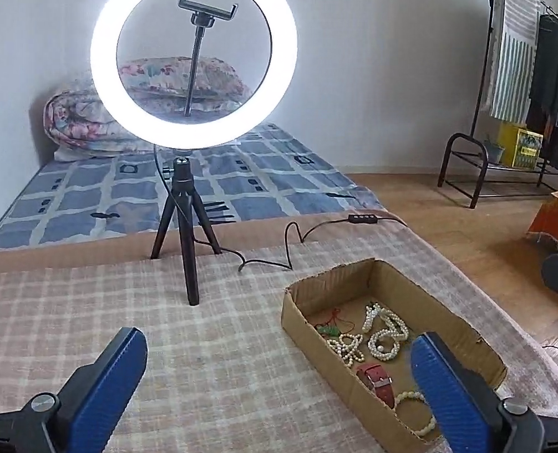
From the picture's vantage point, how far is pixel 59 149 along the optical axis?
0.997m

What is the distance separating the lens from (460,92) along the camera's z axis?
2005 mm

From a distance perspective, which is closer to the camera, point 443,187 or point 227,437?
point 227,437

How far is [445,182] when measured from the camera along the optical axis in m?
2.086

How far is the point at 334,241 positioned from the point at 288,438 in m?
0.411

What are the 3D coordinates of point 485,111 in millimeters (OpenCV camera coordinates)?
(1220, -689, 1683)

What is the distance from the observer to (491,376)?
1.082ft

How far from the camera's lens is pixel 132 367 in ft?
0.313

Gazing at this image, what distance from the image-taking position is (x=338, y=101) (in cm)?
180.6

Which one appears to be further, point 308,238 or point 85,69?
point 85,69

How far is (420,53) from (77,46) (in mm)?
1895

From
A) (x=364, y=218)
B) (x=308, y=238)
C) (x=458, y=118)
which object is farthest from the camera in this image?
(x=458, y=118)

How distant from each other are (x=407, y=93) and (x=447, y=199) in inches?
27.28

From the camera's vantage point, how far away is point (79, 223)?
25.97 inches

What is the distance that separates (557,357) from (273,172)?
112.9cm

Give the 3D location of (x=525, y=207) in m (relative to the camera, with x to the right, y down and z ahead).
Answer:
(1.728, -0.151, 1.945)

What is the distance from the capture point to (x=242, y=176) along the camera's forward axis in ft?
3.216

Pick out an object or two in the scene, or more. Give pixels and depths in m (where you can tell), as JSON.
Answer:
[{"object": "pearls", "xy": [381, 336], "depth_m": 0.417}, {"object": "box", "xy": [452, 310]}]
